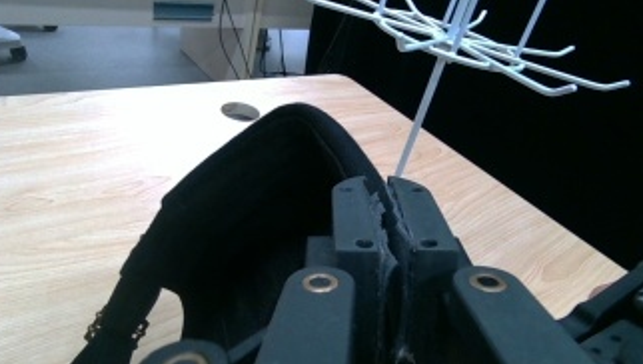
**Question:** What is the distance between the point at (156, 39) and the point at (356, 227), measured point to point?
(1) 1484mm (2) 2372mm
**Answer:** (2) 2372mm

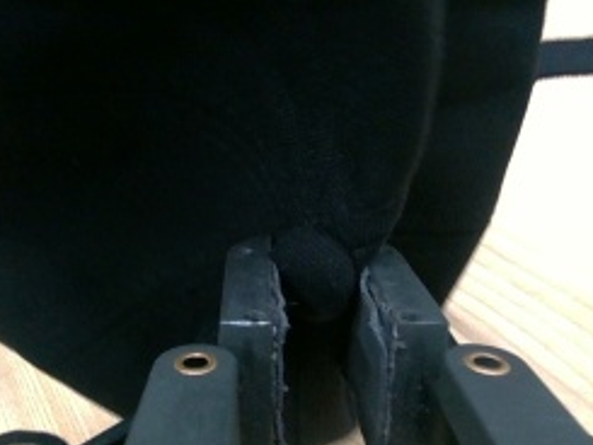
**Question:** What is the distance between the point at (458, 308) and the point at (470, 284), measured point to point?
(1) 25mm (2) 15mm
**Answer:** (2) 15mm

